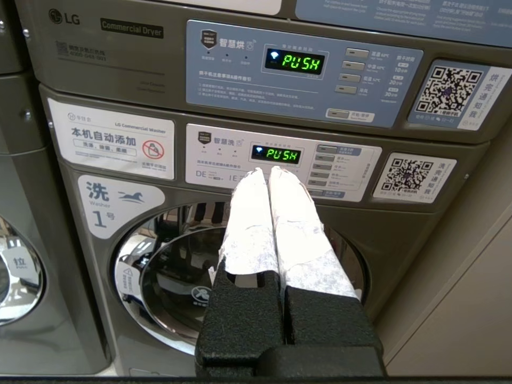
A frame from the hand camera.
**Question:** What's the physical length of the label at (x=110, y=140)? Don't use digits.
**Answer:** nineteen centimetres

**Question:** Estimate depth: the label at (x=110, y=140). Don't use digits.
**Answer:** fifty-two centimetres

